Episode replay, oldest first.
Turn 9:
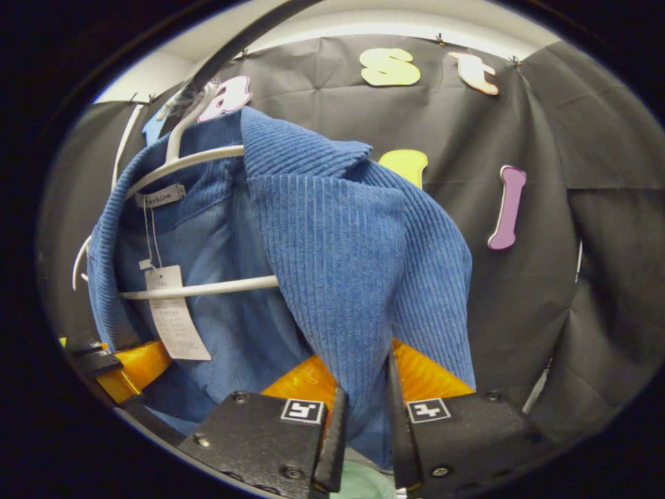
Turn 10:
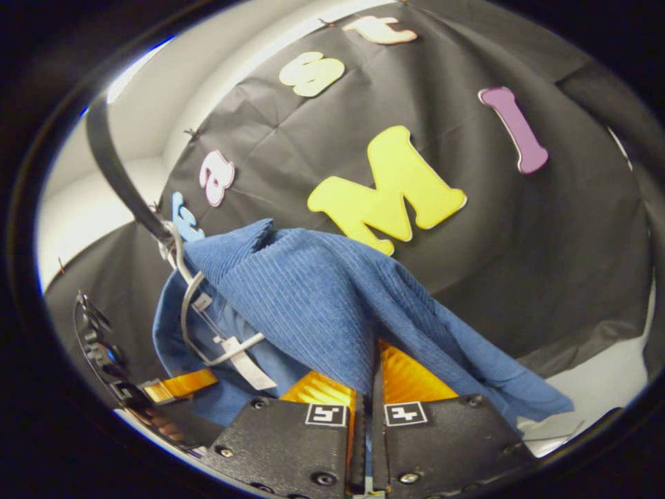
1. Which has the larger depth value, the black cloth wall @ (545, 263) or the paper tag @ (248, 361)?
Of the black cloth wall @ (545, 263) and the paper tag @ (248, 361), the one with the larger depth is the black cloth wall.
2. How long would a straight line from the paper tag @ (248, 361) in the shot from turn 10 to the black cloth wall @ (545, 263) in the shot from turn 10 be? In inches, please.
The distance of the paper tag @ (248, 361) in the shot from turn 10 from the black cloth wall @ (545, 263) in the shot from turn 10 is about 31.0 inches.
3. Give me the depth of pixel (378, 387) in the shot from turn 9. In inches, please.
From where the picture was taken, pixel (378, 387) in the shot from turn 9 is about 3.7 inches away.
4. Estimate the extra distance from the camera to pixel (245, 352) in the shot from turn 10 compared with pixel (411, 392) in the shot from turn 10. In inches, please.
The front-to-back separation from pixel (411, 392) in the shot from turn 10 back to pixel (245, 352) in the shot from turn 10 is 4.9 inches.
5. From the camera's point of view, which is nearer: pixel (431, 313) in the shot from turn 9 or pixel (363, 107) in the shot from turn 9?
Between pixel (431, 313) in the shot from turn 9 and pixel (363, 107) in the shot from turn 9, the one more in the foreground is pixel (431, 313) in the shot from turn 9.
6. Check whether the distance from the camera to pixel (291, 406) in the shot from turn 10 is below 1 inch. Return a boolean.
False
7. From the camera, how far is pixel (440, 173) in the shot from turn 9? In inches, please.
Pixel (440, 173) in the shot from turn 9 appears at a camera distance of 20.2 inches.
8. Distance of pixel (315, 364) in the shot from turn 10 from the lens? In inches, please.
Pixel (315, 364) in the shot from turn 10 appears at a camera distance of 4.0 inches.
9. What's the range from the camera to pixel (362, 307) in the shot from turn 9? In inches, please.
Measured from the camera, pixel (362, 307) in the shot from turn 9 is 3.7 inches away.
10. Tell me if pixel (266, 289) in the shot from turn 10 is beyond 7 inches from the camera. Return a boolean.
False
